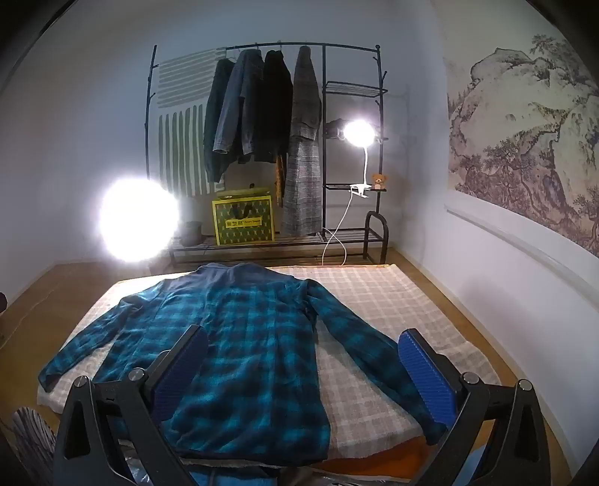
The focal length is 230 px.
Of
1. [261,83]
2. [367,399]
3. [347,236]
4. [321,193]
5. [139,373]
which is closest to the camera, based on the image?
[139,373]

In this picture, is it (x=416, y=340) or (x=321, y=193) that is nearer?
(x=416, y=340)

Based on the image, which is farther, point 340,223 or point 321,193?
point 340,223

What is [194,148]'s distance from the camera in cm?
105.4

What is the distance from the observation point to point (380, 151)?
119.4 cm

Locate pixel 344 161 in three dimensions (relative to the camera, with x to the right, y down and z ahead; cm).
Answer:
(28.7, -65.6, 141.0)

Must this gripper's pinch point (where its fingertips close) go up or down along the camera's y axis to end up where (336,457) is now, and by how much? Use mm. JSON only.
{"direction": "down", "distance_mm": 270}

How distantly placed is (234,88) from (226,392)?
1.10m

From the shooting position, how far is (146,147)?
40.30 inches

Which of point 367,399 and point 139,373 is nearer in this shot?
point 139,373

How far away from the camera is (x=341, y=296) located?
2.242 ft

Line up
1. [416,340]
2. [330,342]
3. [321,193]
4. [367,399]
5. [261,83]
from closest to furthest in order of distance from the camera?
1. [416,340]
2. [367,399]
3. [330,342]
4. [261,83]
5. [321,193]

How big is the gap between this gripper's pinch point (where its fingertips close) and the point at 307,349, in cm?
35.1

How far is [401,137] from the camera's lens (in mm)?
1438

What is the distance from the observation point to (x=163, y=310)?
1.837 ft

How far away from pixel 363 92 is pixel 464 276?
117.4cm

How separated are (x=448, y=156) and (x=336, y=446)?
4.556ft

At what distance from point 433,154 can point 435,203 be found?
31.7 cm

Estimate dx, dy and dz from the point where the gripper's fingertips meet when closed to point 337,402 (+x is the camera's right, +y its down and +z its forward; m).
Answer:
(0.063, 0.214, 0.222)

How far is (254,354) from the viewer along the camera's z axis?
1.439 ft

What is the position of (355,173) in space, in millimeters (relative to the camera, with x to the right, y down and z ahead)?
(359, -589, 1447)

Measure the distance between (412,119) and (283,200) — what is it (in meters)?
1.15

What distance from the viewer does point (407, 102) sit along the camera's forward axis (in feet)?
4.20

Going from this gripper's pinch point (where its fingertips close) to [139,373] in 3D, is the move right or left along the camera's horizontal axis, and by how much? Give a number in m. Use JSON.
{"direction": "left", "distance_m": 0.061}

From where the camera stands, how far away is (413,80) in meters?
1.12

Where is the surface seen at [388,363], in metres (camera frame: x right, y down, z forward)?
(0.167, 0.199, 0.394)

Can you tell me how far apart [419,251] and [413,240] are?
0.11m
